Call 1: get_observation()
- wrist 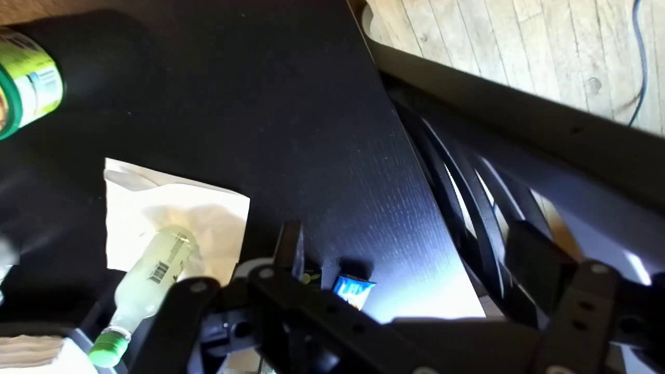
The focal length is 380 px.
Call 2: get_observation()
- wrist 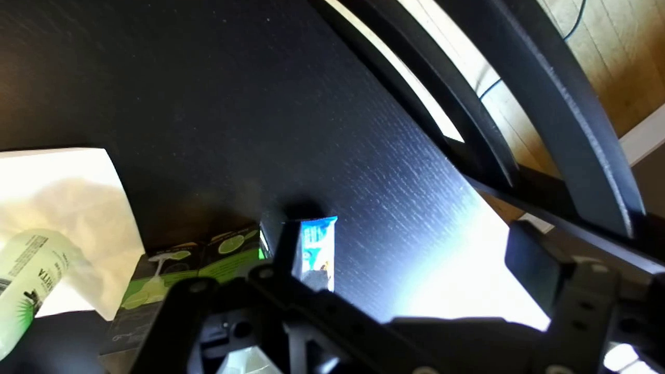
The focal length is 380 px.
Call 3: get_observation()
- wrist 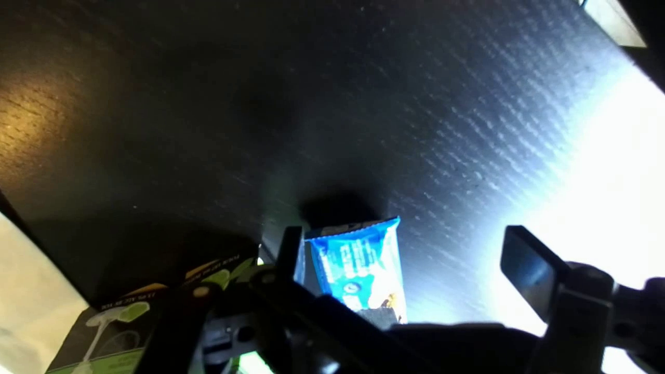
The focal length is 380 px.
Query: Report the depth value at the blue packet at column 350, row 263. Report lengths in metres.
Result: About 0.186 m
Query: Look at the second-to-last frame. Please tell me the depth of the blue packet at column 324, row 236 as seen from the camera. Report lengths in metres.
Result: About 0.353 m
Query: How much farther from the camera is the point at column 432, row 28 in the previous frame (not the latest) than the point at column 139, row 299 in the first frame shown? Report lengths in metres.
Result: 0.646 m
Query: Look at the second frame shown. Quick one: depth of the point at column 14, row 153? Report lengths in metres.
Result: About 0.288 m
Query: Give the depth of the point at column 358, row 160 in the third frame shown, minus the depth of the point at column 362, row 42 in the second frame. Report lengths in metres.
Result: -0.130 m
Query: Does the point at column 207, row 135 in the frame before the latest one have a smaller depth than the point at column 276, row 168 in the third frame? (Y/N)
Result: N
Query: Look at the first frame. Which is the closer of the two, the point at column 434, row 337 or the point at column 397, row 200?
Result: The point at column 434, row 337
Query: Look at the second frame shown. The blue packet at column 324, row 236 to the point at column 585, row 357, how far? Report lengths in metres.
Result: About 0.285 m
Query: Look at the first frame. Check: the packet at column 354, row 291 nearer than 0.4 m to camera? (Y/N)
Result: N
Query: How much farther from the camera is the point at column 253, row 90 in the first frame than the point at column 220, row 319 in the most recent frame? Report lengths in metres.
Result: 0.277 m
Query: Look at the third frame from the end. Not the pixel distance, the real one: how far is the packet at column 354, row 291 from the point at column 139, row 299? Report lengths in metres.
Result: About 0.246 m
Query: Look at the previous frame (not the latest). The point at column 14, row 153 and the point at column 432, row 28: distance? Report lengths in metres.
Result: About 0.976 m
